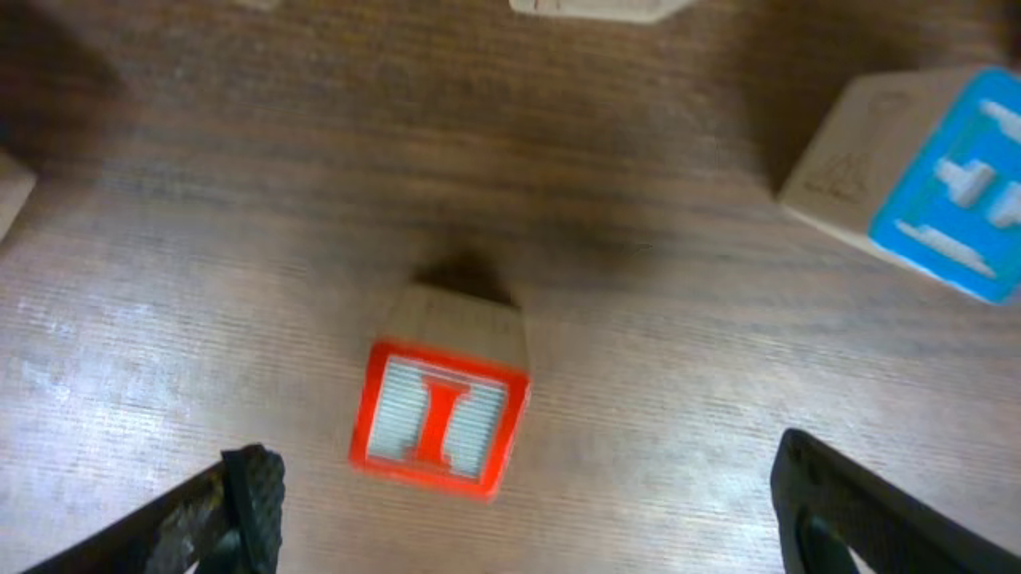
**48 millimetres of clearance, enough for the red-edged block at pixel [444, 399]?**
Yes

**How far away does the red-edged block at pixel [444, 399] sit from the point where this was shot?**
96 millimetres from the camera.

